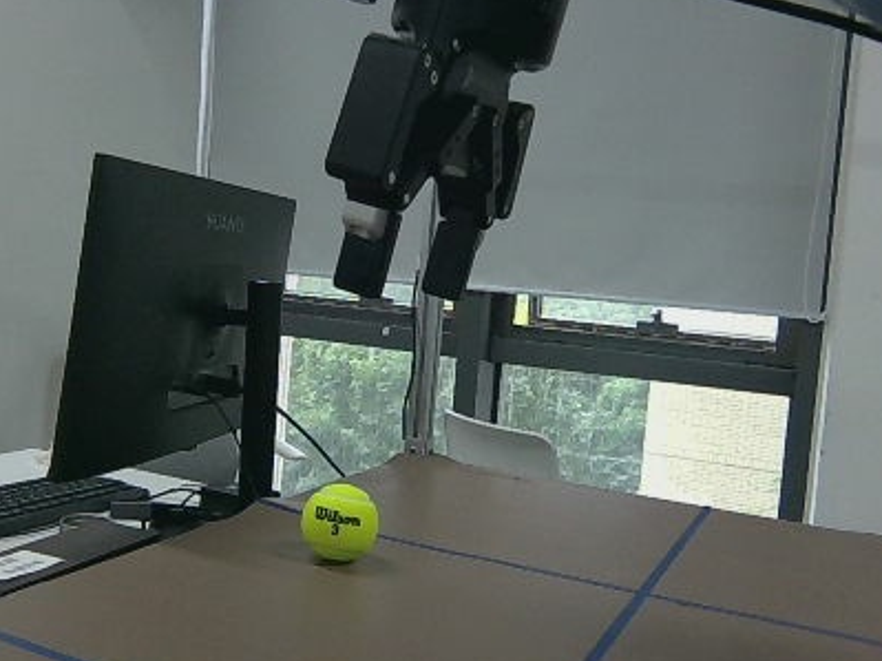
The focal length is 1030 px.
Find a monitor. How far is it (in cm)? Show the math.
Position in the image: (175, 319)
Opposite edges: (162, 455), (195, 176)
Apparent span = √((195 - 162)² + (455 - 176)²) = 281 px
Real span ≈ 31.2 cm
Distance = focal length × real span / apparent span = 1030 × 31.2 / 281 = 114.4 cm
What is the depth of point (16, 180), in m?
2.366
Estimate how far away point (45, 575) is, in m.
0.909
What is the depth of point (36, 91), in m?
2.403
